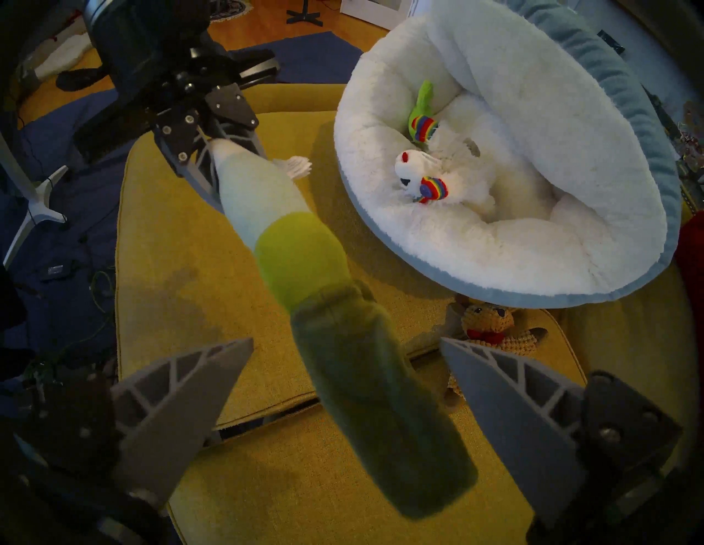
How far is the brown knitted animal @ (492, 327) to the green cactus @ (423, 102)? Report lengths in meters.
0.359 m.

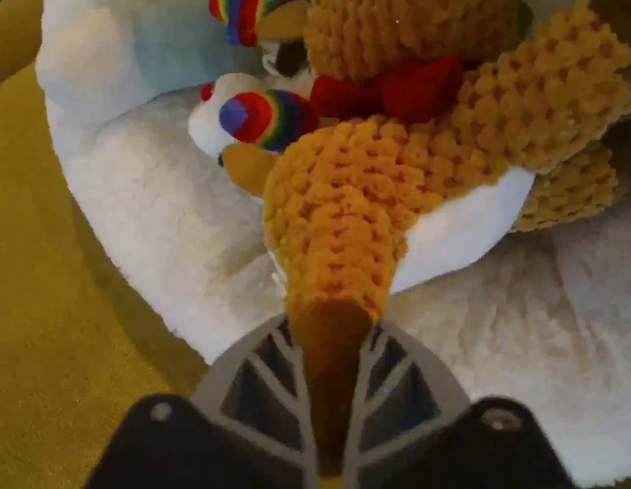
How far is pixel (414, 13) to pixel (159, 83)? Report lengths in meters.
0.150 m.

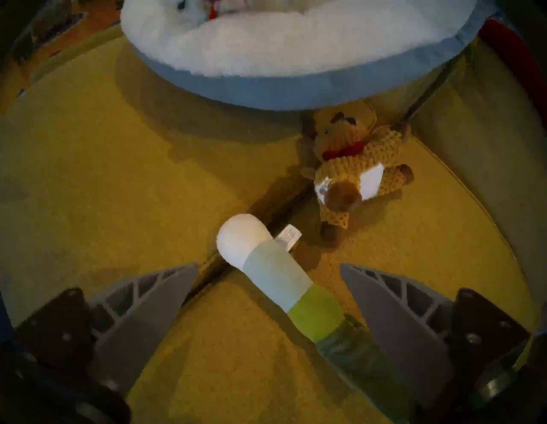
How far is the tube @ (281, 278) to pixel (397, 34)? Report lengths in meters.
0.227 m.

